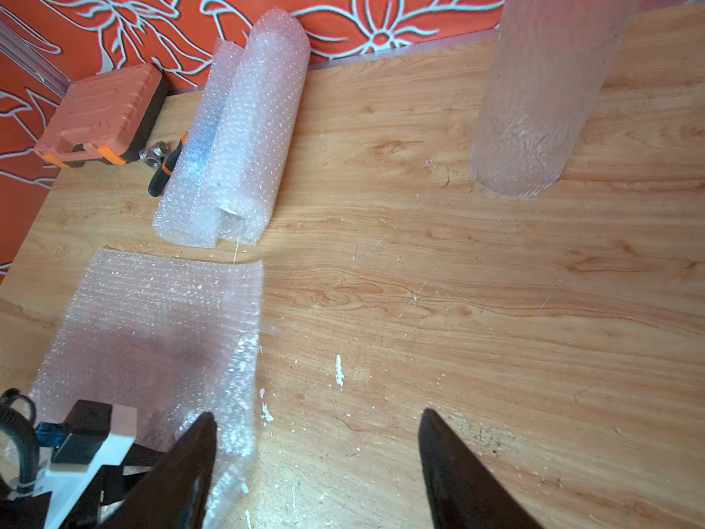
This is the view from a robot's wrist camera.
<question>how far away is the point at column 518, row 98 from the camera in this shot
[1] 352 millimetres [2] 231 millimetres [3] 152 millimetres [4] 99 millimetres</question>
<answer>2</answer>
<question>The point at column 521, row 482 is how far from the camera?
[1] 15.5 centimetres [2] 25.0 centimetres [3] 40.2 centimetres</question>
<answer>2</answer>
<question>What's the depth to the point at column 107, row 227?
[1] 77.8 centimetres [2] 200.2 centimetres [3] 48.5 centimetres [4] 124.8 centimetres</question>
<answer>3</answer>
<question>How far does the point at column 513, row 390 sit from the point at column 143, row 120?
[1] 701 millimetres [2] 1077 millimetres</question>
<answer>1</answer>
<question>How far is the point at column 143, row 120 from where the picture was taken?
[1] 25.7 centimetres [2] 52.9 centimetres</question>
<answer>2</answer>
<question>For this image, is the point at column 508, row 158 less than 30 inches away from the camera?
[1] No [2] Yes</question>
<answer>2</answer>
